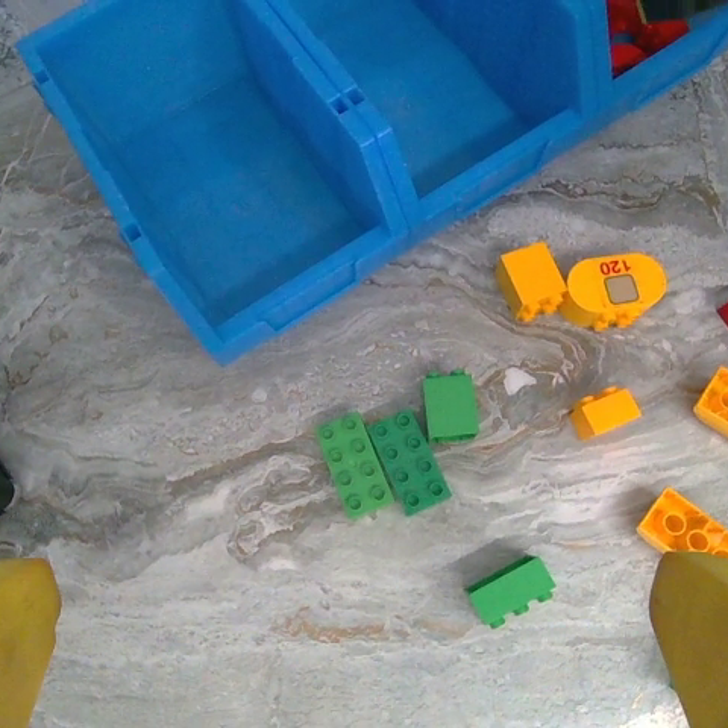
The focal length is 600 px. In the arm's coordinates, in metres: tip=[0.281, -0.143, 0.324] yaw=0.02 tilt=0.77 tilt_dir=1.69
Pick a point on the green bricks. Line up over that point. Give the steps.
Green bricks: at (379, 461)
Spot straight below the gripper: (395, 566)
Gap right in the picture ≈ -0.009 m
Gap up in the picture ≈ 0.065 m
Picture right, in the arm's axes = (cos(yaw), sin(yaw)) = (cos(0.02), sin(0.02)) = (1.000, 0.020)
Picture up, in the arm's axes = (-sin(yaw), cos(yaw)) = (-0.020, 1.000)
Move = gap right × picture right + gap up × picture up = -0.009 × (1.000, 0.020) + 0.065 × (-0.020, 1.000) = (-0.010, 0.065) m
Goal = tip + move = (0.281, -0.143) + (-0.010, 0.065) = (0.271, -0.078) m
Length of the move = √((-0.010)² + 0.065²) = 0.066 m
Lined up already (within 0.02 m)? 0.066 ≥ 0.02, so no
